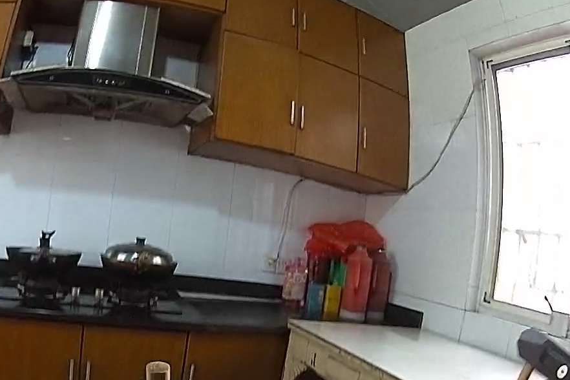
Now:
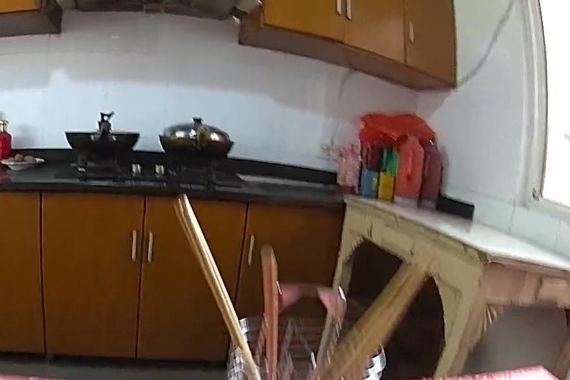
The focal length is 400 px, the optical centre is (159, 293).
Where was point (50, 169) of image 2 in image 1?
out of view
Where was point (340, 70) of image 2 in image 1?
[290, 178]
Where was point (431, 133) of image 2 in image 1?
[380, 239]
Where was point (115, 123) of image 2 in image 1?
[56, 242]
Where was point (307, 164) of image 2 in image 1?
[253, 279]
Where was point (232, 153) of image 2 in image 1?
[175, 272]
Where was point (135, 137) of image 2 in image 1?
[76, 256]
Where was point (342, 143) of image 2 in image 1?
[288, 255]
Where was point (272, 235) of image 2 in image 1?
[212, 363]
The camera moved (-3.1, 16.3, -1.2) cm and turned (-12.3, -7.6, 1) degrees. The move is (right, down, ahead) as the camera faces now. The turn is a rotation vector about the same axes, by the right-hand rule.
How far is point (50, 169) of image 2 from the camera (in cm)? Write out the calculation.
Same point in image 1: out of view, so can't triangulate
Estimated depth ~ 163.4 cm
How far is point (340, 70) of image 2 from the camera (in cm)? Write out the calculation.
Same point in image 1: (290, 178)
Lens distortion: too large to triangulate
Estimated depth ~ 176.9 cm
